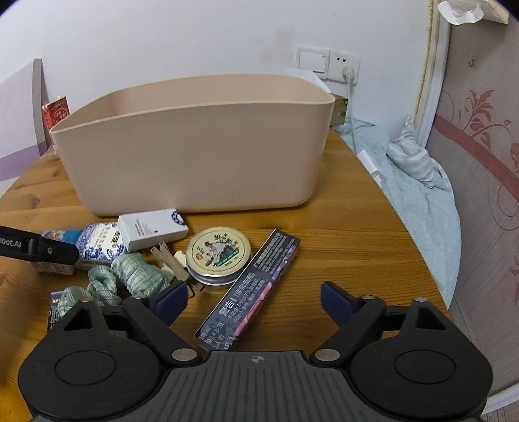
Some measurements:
To get to the white box near x=152, y=227, must the light blue cloth near x=415, y=182 move right or left in the picture? Answer in JSON.
Answer:
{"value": "left"}
Getting the white box near x=152, y=227 to the wall socket means moving it which way on screen, right or left? Answer in JSON.
Answer:
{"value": "right"}
Can you tell me if the green-white cloth near x=136, y=276 is right or left of the long dark box near x=250, y=292 in this shot? Answer in JSON.
Answer:
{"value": "left"}
